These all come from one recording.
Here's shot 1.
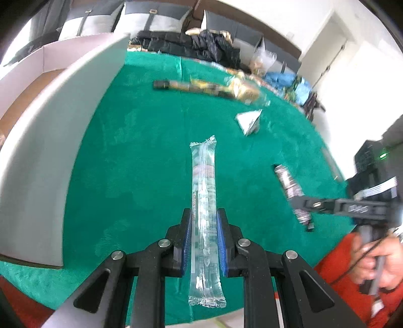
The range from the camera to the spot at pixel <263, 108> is 448 millimetres.
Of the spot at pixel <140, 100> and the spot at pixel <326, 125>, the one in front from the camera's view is the spot at pixel <140, 100>.
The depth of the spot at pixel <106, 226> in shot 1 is 131 millimetres.
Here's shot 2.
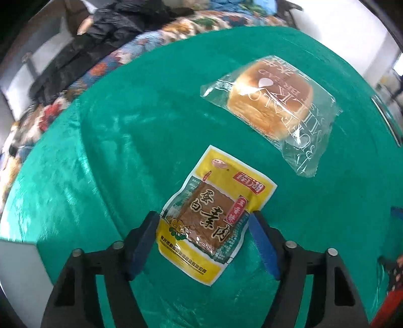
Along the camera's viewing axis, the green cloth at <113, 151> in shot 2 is 120 millimetres out.
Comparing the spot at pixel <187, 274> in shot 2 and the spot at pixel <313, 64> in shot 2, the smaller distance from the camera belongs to the spot at pixel <187, 274> in shot 2.
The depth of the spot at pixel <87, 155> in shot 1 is 162 millimetres.
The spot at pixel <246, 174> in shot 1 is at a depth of 245 millimetres.
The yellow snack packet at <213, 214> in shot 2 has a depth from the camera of 100 millimetres.
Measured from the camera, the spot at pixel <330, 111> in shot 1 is 1593 millimetres away.
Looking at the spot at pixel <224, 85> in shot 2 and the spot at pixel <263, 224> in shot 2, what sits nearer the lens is the spot at pixel <263, 224> in shot 2.
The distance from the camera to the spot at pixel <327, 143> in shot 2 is 115 millimetres.
